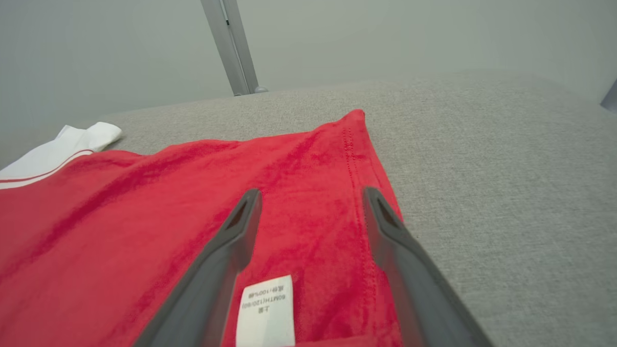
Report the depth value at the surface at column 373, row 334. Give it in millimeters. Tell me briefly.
Estimated at 110 mm.
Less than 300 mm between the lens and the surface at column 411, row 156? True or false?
True
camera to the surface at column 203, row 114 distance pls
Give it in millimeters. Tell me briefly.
About 308 mm from the camera.
